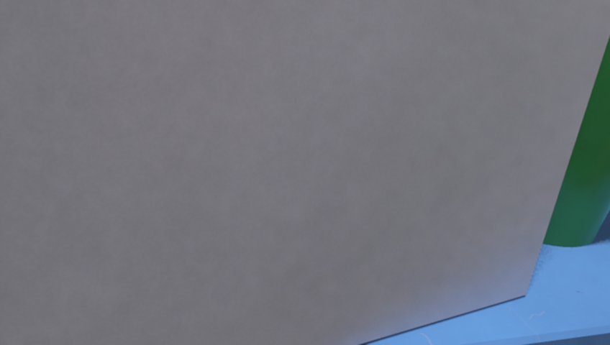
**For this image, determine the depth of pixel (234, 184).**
I'd say 14.9 cm.

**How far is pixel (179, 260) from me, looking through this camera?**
Roughly 14.9 cm.

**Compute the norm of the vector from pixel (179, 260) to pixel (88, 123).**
4.2 cm or so.

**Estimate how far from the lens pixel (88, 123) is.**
Depth: 12.4 cm.

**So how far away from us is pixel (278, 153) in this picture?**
Close to 15.3 cm.

